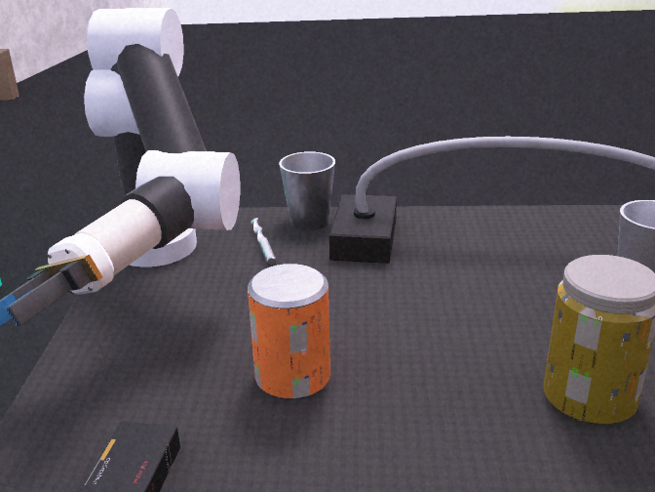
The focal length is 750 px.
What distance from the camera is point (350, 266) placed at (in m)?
0.920

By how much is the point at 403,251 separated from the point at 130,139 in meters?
0.364

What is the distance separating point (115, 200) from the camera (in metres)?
2.585

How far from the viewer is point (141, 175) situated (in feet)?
2.454

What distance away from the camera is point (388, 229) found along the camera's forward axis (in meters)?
0.923

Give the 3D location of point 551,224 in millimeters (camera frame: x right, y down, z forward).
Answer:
(297, -29, 1008)

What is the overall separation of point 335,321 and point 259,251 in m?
0.188

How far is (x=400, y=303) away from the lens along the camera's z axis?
84.7 cm

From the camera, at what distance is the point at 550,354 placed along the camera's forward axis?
67.9 centimetres

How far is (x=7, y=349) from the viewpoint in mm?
1820

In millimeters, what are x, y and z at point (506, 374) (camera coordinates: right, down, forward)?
(173, 124, 733)

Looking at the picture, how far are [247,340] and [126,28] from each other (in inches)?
14.90

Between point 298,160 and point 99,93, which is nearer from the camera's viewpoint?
point 99,93

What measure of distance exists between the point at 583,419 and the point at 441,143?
38.2 cm

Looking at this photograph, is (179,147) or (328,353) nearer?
(328,353)

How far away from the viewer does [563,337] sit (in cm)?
64.9

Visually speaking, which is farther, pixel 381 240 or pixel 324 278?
pixel 381 240
